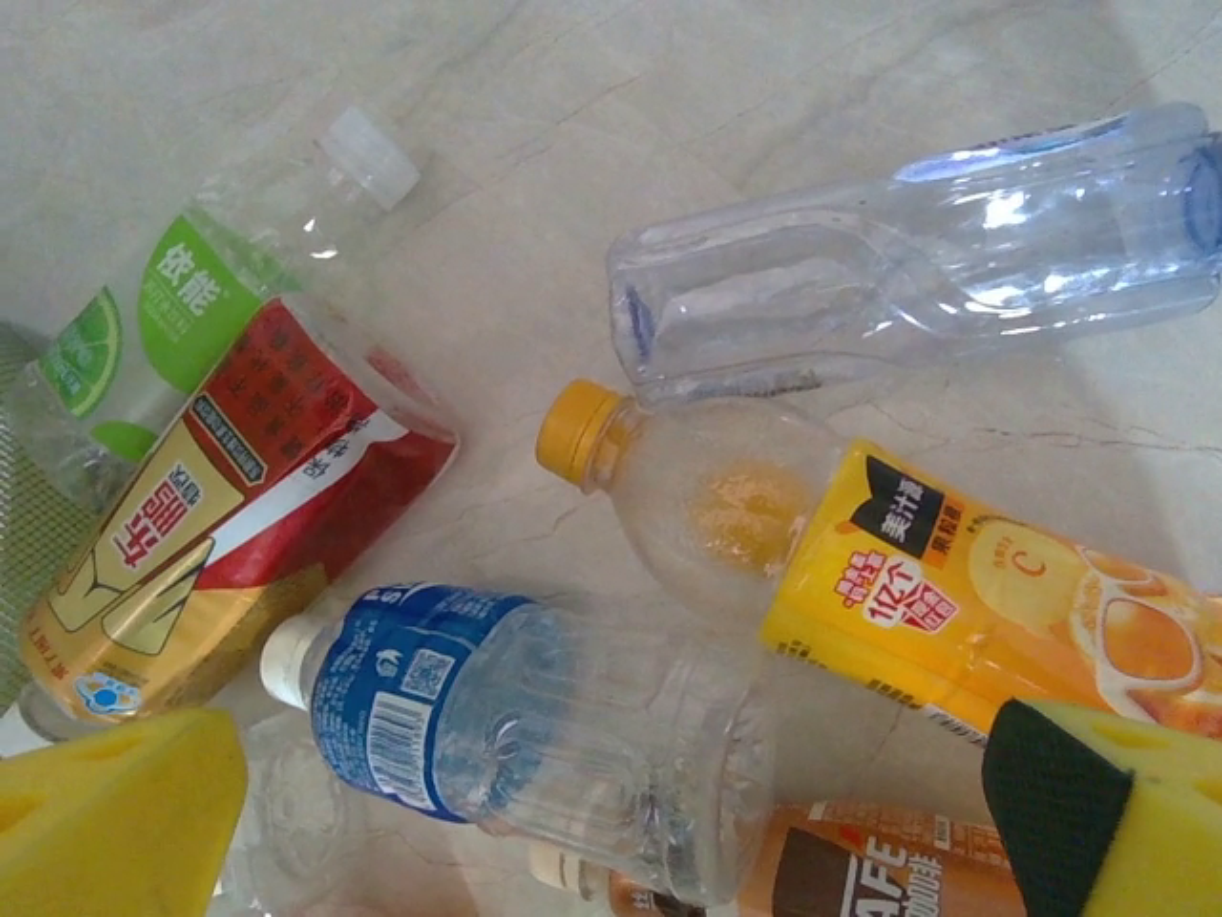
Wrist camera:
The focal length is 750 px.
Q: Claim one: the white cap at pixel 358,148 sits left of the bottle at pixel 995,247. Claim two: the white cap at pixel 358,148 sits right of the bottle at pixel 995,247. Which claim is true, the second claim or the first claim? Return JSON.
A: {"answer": "the first claim"}
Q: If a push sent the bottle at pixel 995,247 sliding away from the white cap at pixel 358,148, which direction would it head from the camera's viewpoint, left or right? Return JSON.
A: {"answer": "right"}
